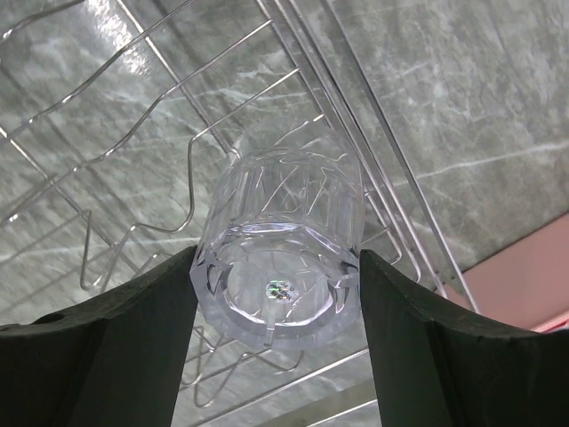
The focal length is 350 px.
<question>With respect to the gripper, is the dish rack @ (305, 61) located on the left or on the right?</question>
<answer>right</answer>
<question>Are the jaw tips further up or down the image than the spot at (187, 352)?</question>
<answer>up</answer>
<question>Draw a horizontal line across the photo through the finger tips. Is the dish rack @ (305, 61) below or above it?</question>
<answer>above</answer>
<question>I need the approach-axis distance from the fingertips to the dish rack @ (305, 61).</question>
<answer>13.4 centimetres</answer>
